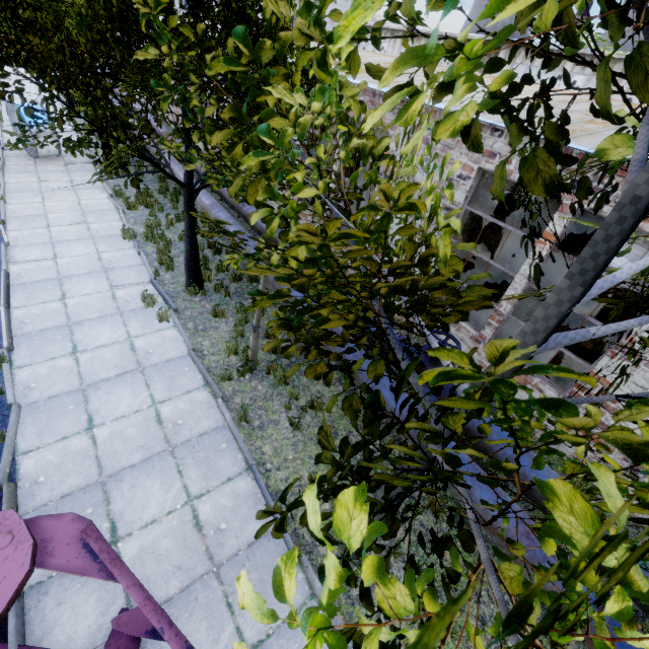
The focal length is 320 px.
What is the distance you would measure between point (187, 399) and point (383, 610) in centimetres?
553

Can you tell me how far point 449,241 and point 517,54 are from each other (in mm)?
31821

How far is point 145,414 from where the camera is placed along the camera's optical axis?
5.93 meters

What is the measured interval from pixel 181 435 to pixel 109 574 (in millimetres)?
4116

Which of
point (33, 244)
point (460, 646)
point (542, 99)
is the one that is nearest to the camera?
point (542, 99)

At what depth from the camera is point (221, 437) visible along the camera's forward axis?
5832mm

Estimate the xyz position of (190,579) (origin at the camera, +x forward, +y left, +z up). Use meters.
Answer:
(4.28, 1.77, -3.36)

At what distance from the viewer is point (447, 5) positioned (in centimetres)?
70

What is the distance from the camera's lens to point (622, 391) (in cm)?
556

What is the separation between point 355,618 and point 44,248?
1136 cm

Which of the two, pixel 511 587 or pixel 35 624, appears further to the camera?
pixel 35 624

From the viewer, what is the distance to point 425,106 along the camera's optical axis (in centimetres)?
701

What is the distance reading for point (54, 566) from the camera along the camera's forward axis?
186 centimetres

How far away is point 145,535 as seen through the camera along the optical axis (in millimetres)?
4559

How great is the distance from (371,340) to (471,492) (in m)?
3.31

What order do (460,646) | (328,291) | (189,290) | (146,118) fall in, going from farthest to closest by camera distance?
(189,290)
(146,118)
(460,646)
(328,291)

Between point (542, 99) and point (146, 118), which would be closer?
point (542, 99)

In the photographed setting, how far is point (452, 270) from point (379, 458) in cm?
154

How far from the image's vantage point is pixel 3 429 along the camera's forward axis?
5.18 m

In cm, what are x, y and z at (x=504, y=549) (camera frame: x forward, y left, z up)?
(428, -237, -296)

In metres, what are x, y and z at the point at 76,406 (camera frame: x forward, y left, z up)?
(5.84, 4.46, -1.47)

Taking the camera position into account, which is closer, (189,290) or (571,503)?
(571,503)

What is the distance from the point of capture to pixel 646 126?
70.3 inches
